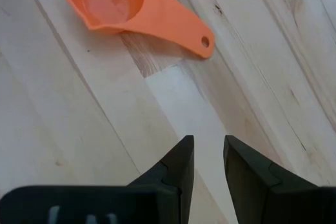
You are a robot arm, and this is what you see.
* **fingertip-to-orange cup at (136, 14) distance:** 0.120 metres
